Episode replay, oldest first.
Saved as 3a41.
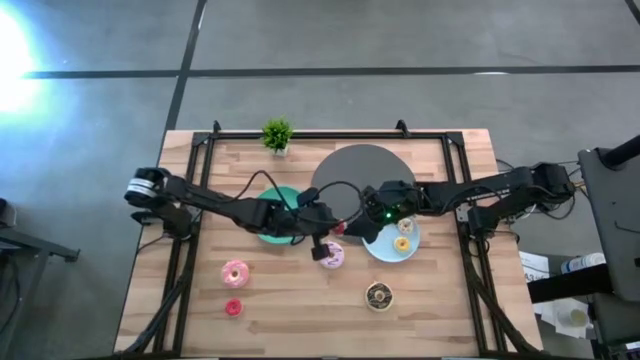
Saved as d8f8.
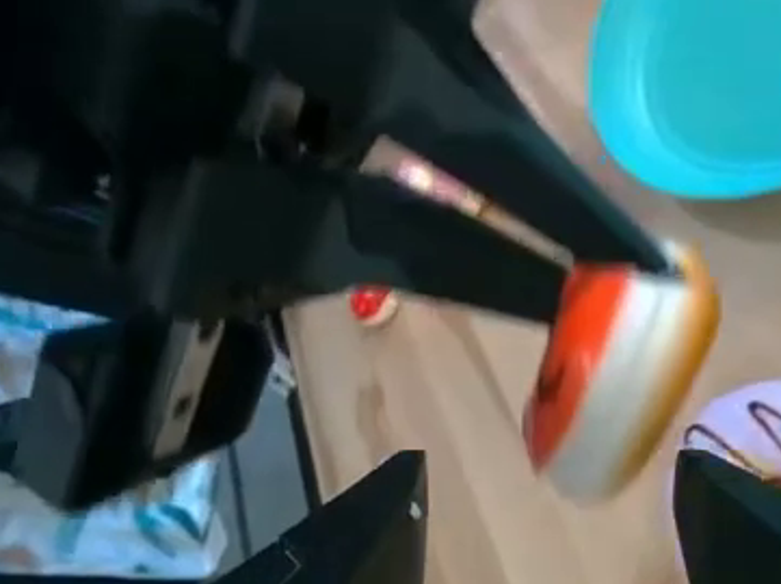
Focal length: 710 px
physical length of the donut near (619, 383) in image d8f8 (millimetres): 38
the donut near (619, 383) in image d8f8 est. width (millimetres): 23
